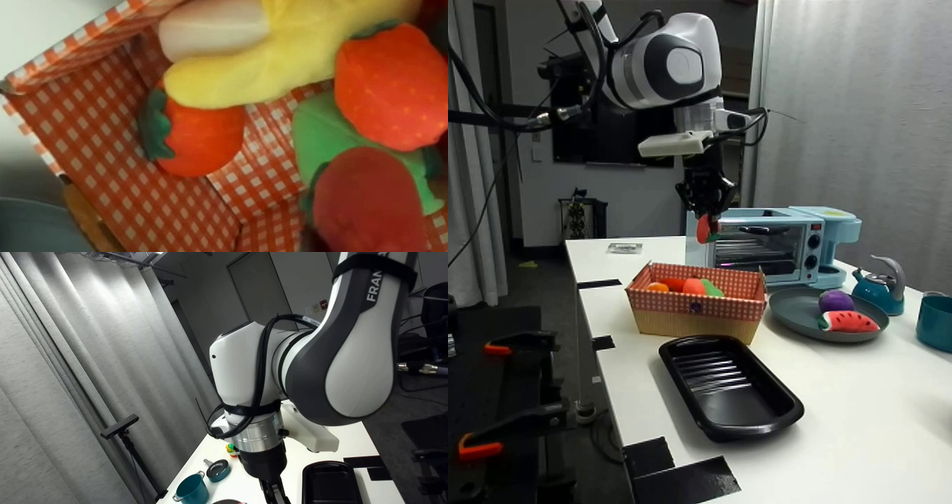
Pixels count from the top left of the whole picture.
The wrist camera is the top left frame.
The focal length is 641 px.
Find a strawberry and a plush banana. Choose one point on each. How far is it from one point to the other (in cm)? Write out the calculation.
Strawberry: at (395, 85), depth ≈ 26.4 cm
Plush banana: at (306, 24), depth ≈ 28.5 cm
Difference in the image plane ≈ 4.5 cm
Depth difference = 28.5 − 26.4 = 2.1 cm
Total distance = √(difference in the image plane² + depth difference²) = √(4.5² + 2.1²) = 5.0 cm
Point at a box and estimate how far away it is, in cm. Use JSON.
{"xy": [140, 173], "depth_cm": 32.8}
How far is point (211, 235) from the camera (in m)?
0.363
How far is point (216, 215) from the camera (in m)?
0.375
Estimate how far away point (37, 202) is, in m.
0.370
